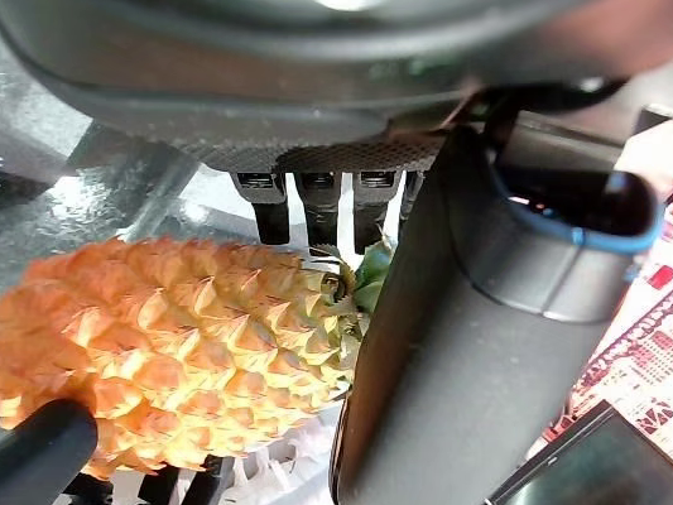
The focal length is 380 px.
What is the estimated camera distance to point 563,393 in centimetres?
5.9

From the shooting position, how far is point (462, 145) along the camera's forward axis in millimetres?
59

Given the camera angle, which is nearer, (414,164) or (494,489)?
(494,489)

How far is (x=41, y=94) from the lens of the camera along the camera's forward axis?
177mm

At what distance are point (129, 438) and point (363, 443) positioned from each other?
82 mm

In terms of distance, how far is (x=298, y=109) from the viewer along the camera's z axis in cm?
5.6

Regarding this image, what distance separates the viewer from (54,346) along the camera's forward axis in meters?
0.12

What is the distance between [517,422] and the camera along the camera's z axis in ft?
0.20

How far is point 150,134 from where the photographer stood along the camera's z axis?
0.211 feet

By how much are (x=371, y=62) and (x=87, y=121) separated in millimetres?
199

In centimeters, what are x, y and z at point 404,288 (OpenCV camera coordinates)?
(1.1, 0.6, 6.4)

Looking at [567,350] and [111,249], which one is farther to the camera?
[111,249]

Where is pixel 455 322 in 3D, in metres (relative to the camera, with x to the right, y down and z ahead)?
(0.017, 0.010, 0.055)

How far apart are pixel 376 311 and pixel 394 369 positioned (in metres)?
0.01

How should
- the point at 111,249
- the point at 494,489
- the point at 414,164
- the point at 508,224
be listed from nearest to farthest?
the point at 508,224 → the point at 494,489 → the point at 414,164 → the point at 111,249

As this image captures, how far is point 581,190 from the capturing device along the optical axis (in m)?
0.06

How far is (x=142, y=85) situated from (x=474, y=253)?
0.05 meters
